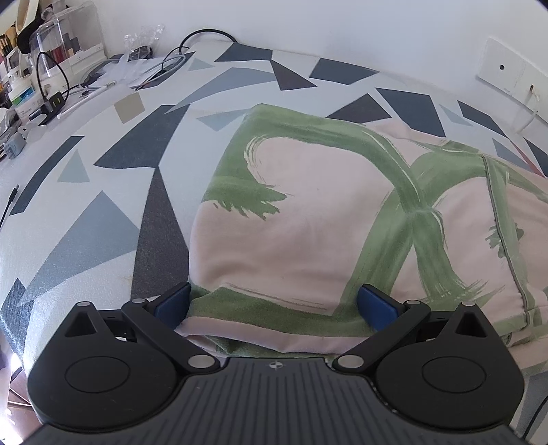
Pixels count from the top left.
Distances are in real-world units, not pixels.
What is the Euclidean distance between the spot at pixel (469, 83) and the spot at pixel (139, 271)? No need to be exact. 560 mm.
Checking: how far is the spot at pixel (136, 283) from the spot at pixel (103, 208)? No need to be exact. 93 mm.
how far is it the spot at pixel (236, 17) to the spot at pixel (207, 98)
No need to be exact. 256 mm.
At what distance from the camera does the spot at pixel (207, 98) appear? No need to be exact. 299 mm.
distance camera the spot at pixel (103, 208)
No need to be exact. 198 mm.
